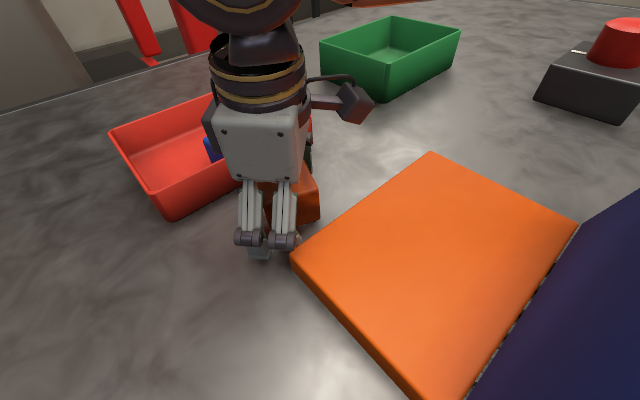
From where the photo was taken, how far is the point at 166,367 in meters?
0.22

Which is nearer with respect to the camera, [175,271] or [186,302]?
[186,302]

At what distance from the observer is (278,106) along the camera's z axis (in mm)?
182

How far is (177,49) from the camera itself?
3119mm

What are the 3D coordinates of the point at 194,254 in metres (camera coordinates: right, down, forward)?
(-0.131, 0.057, 0.290)

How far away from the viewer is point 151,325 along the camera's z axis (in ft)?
0.79

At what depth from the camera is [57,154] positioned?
428 millimetres

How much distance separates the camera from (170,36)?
9.885ft

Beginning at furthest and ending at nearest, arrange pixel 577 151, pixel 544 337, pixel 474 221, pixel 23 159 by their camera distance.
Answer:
pixel 23 159 → pixel 577 151 → pixel 474 221 → pixel 544 337

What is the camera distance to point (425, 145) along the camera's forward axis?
0.40 metres

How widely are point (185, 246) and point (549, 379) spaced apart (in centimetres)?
30.2

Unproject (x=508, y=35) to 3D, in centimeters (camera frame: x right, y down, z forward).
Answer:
(46.5, -40.6, 68.5)

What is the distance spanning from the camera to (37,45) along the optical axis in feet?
2.67

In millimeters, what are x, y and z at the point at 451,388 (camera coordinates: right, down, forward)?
(83, 119, 175)

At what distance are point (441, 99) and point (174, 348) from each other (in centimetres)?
51.4

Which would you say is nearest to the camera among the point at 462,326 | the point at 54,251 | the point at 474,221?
the point at 462,326

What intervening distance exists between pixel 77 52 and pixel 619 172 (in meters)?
3.79

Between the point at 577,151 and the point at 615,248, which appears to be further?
the point at 577,151

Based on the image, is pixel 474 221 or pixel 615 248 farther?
pixel 474 221

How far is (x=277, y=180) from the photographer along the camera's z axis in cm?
22.0

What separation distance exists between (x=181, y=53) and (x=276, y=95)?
3729 mm

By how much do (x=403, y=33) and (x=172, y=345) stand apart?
0.69 m

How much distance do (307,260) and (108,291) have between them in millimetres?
196
